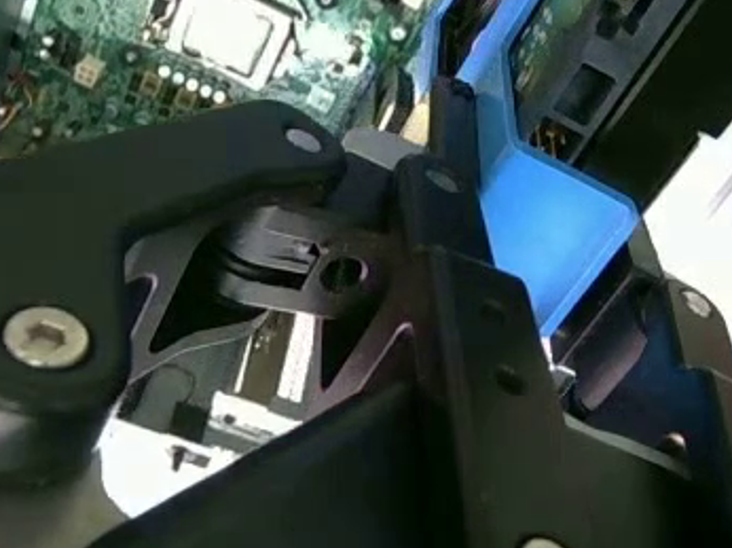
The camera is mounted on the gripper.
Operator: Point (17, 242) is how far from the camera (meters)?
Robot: Roughly 0.077m.
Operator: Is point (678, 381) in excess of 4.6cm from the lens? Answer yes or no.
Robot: Yes.
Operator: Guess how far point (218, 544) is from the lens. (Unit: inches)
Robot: 2.6in, roughly.
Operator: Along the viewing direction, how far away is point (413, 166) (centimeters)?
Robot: About 11.7cm.
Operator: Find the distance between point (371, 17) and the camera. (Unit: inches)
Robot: 16.1in from the camera.
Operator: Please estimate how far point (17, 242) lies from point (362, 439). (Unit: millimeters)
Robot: The distance is about 35mm.
